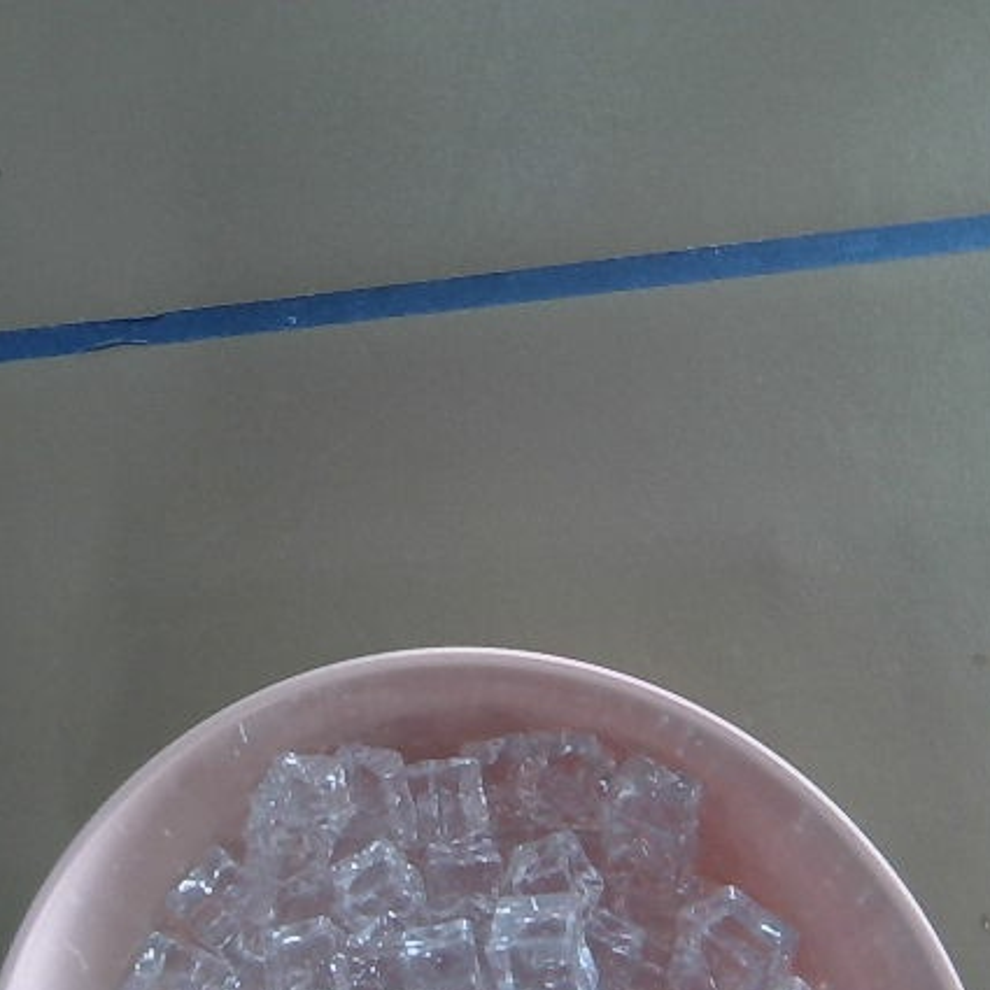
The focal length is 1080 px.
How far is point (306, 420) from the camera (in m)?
0.331
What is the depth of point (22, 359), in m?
0.343
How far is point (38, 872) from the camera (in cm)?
32.7
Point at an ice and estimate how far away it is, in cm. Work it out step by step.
Pixel: (541, 965)
Endpoints: (490, 963), (592, 963)
Size in the image = 592 - 490 = 102 px
Real size ≈ 2.4 cm
Distance = focal length · real size / size in the image = 1080 · 2.4 / 102 = 25.4 cm
